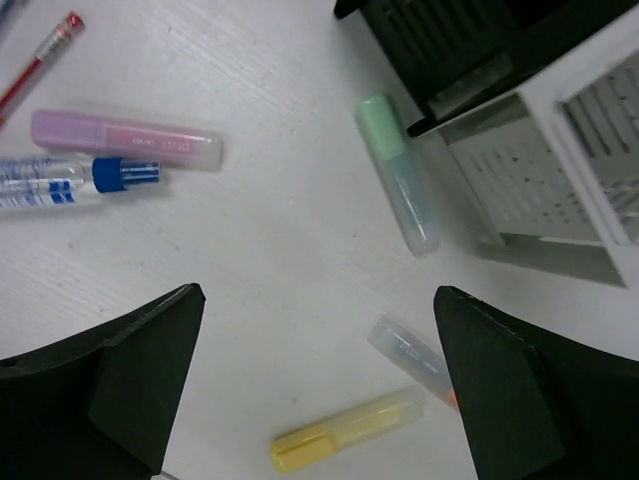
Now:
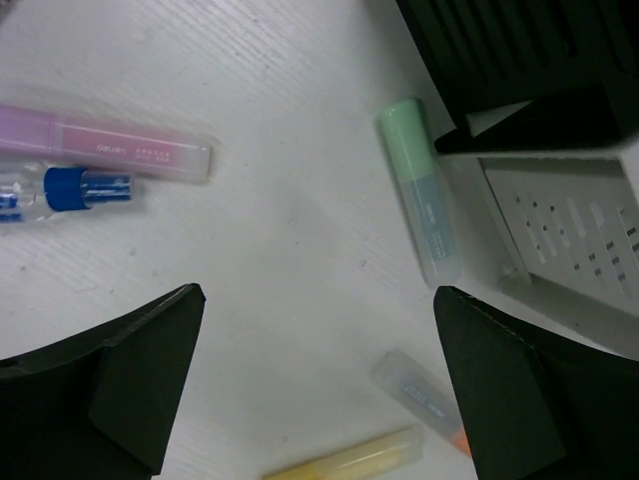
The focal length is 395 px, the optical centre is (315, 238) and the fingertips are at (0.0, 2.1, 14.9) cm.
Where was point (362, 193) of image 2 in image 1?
[349, 173]
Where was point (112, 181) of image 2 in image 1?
[144, 166]
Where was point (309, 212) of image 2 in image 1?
[305, 191]
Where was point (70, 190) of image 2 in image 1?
[112, 174]
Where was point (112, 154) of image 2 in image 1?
[144, 146]
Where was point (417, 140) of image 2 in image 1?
[389, 126]
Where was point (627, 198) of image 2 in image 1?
[542, 138]
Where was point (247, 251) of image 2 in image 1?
[254, 226]
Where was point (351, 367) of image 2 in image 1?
[350, 329]
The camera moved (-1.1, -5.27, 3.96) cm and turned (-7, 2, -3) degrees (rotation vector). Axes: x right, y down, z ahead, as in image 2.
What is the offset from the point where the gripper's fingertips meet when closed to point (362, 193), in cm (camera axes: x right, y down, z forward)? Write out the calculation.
Match in image 1: (349, 173)
Lens distortion: small
Corrected for the turn = (349, 173) rotated by (7, -2, 3) degrees = (341, 124)
Shift in y = 124 - 193 = -69 px
Pixels from centre = 124 - 238 = -114 px
Depth = (focal length · move down - pixels from centre · move ahead) / shift = (395 · (-5.27) - (-114) · 3.96) / (-69) = (-2081.65 - (-451.44)) / (-69) = -1630.21 / (-69) = 23.6 cm
Right of the camera = (x - centre x) · depth / focal length = (362 - 315) · 23.6 / 395 = 2.8 cm
Down from the camera = (y - centre y) · depth / focal length = (193 - 238) · 23.6 / 395 = -2.7 cm
Offset = (right, down, depth) - fingertips = (2.8, -2.7, 23.6) - (0.0, 2.1, 14.9) = (2.8, -4.8, 8.7) cm
Would the fingertips close on that exact spot? no
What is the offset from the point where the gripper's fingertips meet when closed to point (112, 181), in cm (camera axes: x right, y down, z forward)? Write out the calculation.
Match in image 1: (144, 166)
Lens distortion: small
Corrected for the turn = (144, 166) rotated by (7, -2, 3) degrees = (127, 103)
Shift in y = 103 - 181 = -78 px
Pixels from centre = 103 - 238 = -135 px
Depth = (focal length · move down - pixels from centre · move ahead) / shift = (395 · (-5.27) - (-135) · 3.96) / (-78) = (-2081.65 - (-534.6)) / (-78) = -1547.05 / (-78) = 19.8 cm
Right of the camera ≈ -10.4 cm
Down from the camera ≈ -2.9 cm
Offset = (right, down, depth) - fingertips = (-10.4, -2.9, 19.8) - (0.0, 2.1, 14.9) = (-10.4, -5.0, 4.9) cm
Would the fingertips close on that exact spot? no
